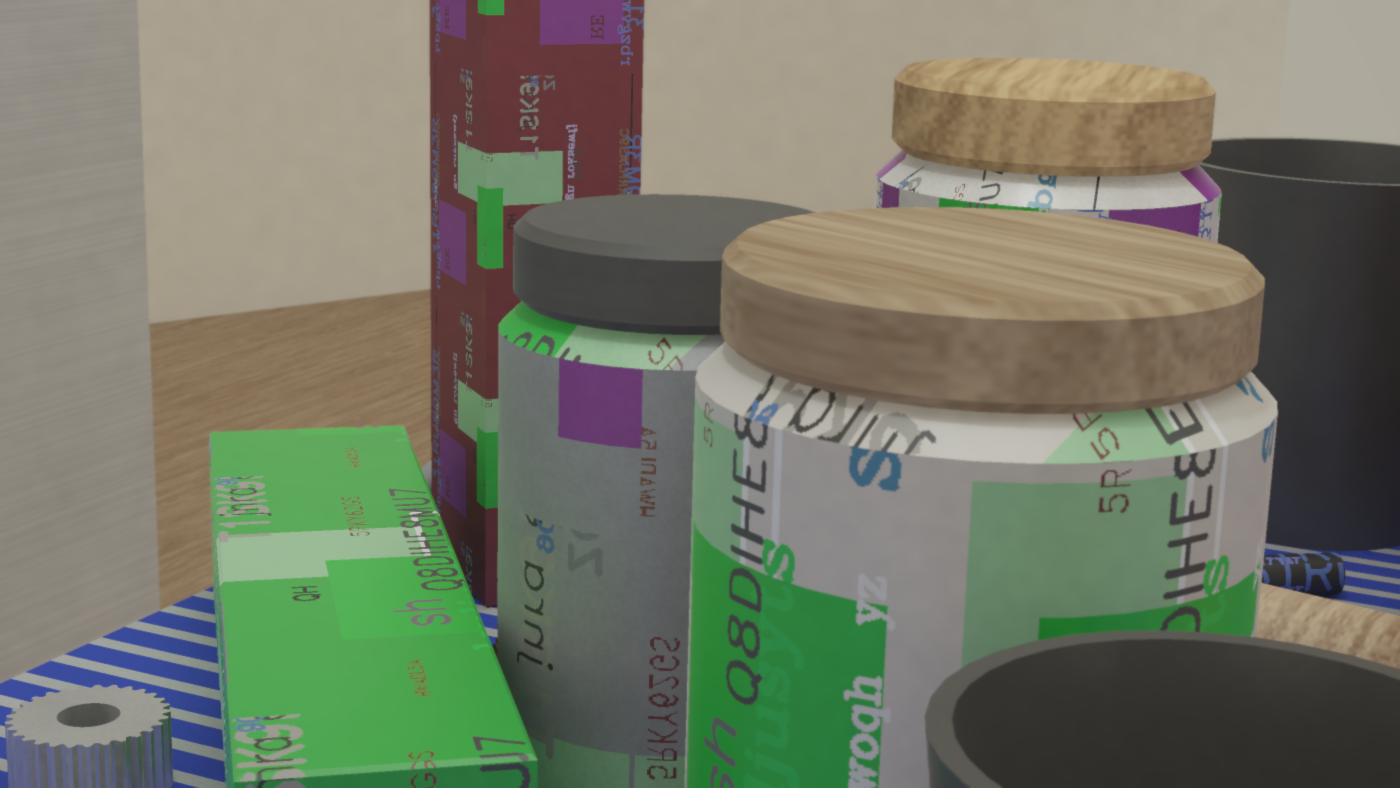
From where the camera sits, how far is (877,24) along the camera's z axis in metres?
4.749

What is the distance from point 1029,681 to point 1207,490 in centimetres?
4.5

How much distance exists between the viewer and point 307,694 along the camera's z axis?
0.355 m

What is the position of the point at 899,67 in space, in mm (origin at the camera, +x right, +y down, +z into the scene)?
(445, -729, 4819)

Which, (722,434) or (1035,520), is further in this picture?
(722,434)

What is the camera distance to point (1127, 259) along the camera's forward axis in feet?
1.008

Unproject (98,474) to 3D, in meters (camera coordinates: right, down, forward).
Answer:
(-0.268, 0.036, 0.961)

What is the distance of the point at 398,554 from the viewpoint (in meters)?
0.426

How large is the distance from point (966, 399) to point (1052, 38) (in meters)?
4.975

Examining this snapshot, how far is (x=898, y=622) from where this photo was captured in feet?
0.933

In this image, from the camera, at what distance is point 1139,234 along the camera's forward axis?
0.328m

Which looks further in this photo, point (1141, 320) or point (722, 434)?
point (722, 434)

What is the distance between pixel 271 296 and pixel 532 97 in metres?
3.534

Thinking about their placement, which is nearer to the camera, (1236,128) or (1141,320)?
(1141,320)

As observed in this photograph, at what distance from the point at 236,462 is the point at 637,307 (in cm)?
16.0

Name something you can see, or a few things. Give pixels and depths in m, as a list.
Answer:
- gear (90,740): 0.396 m
- box (349,622): 0.388 m

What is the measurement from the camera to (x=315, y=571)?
41.5 centimetres

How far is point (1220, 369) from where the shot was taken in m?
0.289
